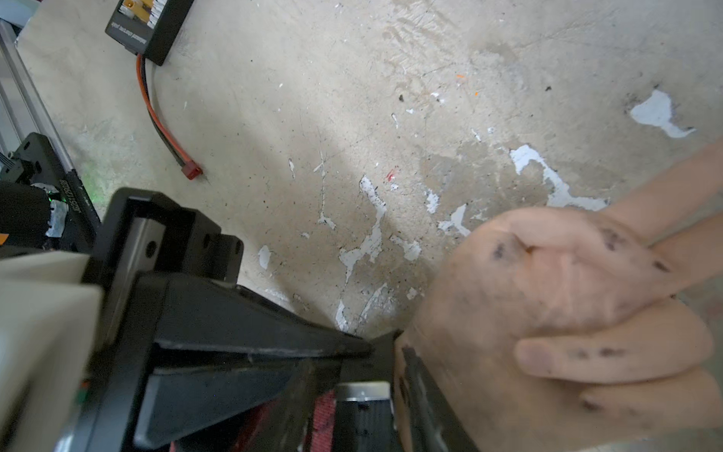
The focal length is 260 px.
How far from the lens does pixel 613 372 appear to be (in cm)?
8.6

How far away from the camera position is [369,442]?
0.087m

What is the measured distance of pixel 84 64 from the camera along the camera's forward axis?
0.293 metres

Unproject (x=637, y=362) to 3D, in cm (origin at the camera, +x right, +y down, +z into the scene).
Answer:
(9.0, 4.1, 8.5)

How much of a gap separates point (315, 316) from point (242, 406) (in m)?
0.109

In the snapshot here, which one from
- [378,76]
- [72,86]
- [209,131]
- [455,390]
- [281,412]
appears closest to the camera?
[281,412]

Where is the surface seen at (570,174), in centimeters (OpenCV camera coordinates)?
(13.1, -3.0, 16.4)

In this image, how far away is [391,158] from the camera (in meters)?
0.193

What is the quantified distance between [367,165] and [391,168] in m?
0.019

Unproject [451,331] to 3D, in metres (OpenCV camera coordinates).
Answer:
(0.036, 0.040, 0.105)

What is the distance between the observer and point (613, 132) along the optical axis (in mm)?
160

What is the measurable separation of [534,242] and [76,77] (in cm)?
47.5

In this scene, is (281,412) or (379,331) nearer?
(281,412)

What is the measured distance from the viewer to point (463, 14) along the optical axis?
189 mm

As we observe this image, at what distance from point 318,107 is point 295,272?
0.127m

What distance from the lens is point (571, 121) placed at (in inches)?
6.54

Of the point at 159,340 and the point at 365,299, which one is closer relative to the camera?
the point at 159,340

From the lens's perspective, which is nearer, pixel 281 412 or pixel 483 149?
pixel 281 412

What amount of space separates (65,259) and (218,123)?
0.624ft

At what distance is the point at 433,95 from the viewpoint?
0.622ft

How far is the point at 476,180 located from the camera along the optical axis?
6.96 inches

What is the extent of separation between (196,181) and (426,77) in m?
0.215

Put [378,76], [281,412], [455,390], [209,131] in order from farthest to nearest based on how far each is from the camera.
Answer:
[209,131] > [378,76] > [455,390] > [281,412]
